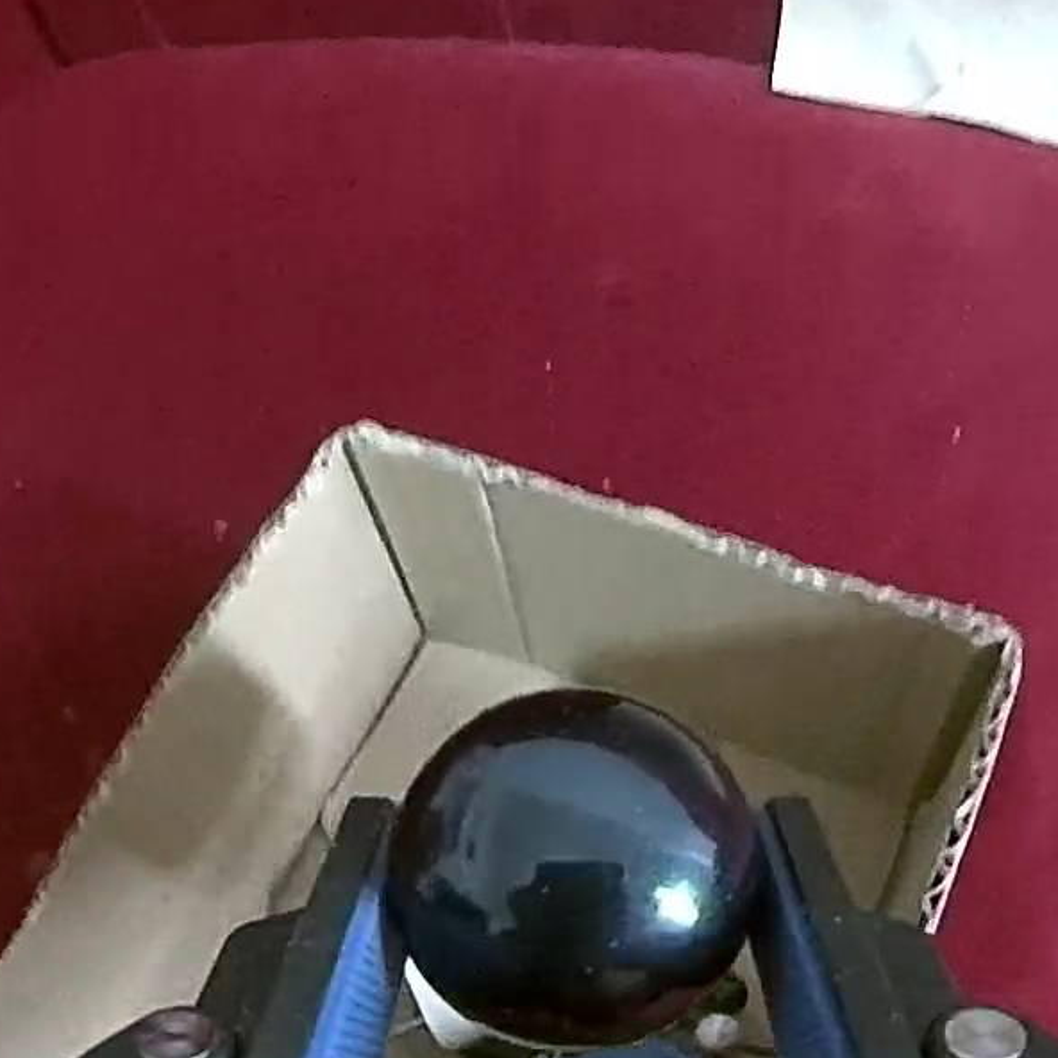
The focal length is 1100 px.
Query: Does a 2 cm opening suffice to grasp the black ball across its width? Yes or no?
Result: no
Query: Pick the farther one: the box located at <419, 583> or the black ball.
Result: That would be the box.
